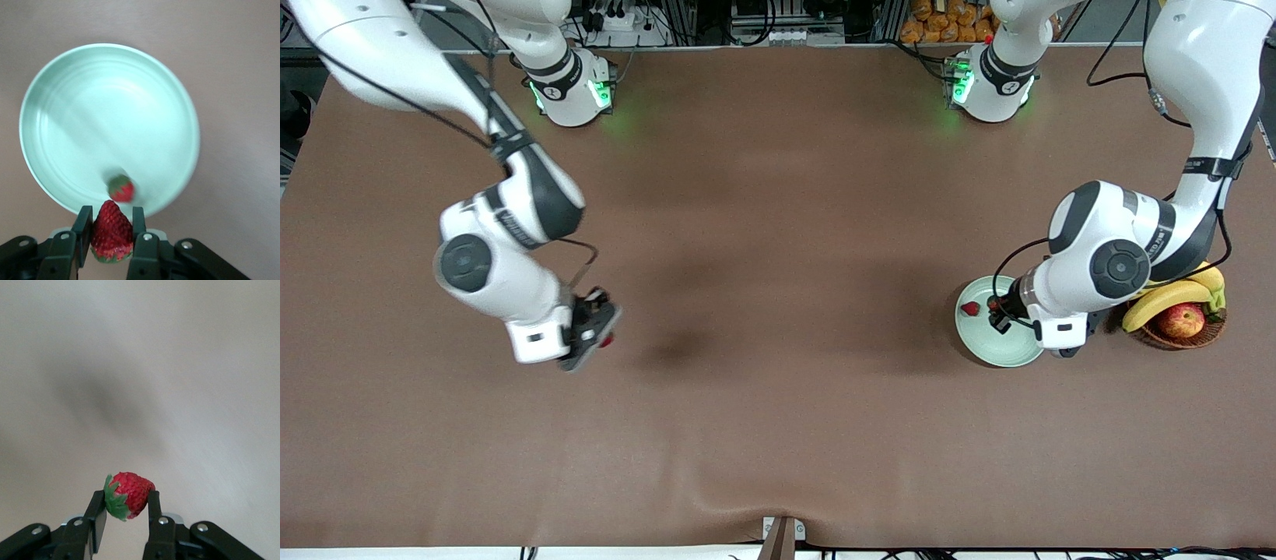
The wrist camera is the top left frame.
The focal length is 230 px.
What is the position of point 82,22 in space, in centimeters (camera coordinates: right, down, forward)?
(-6.3, -12.9, 24.4)

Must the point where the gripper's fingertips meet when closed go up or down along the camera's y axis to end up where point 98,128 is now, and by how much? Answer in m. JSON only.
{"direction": "up", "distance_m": 0.078}

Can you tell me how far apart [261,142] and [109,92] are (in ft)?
0.586

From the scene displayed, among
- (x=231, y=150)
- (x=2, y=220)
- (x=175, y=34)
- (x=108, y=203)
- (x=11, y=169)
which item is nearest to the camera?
(x=108, y=203)

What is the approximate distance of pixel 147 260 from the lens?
0.092 metres

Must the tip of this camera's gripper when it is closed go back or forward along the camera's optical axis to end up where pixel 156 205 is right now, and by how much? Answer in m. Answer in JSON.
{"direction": "forward", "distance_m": 0.099}

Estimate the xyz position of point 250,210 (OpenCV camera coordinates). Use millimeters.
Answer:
(133, 85, 279)

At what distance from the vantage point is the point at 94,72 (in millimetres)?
245

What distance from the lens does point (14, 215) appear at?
12.23 inches

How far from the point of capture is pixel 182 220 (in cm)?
28.9

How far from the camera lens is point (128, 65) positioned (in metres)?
0.239

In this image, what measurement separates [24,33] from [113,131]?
0.503ft

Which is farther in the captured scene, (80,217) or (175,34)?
(175,34)

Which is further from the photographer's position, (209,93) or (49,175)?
(49,175)

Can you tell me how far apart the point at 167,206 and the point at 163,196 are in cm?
3.3

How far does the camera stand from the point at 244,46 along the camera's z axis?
0.238m

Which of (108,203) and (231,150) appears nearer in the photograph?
(108,203)

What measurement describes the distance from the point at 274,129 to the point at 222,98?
0.065 m

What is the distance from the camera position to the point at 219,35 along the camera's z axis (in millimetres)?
237

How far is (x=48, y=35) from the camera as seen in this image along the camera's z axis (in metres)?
0.250

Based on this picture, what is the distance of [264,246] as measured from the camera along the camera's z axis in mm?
288

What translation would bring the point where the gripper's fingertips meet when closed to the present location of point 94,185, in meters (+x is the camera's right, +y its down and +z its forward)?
(-0.036, -0.008, 0.116)

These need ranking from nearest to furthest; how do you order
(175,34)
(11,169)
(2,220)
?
(175,34) → (11,169) → (2,220)

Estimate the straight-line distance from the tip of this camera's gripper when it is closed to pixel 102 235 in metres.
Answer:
0.023

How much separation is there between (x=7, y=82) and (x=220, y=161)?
0.892 feet

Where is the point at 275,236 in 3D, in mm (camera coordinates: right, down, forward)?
(166, 118, 284)
